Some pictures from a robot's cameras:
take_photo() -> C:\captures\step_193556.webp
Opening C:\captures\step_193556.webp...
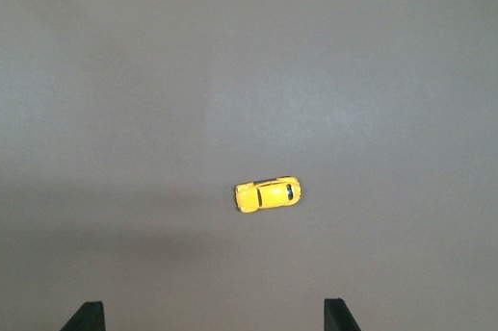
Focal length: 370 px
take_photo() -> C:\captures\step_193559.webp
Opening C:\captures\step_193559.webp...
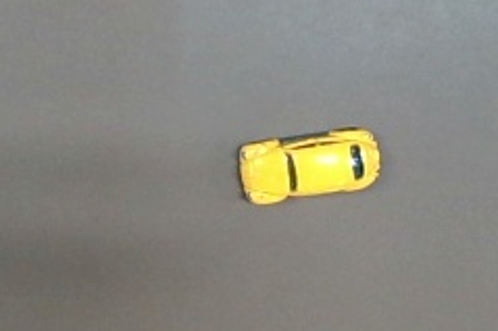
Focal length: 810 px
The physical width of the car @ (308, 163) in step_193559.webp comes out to 42 millimeters.
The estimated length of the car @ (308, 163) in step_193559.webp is 105 millimeters.
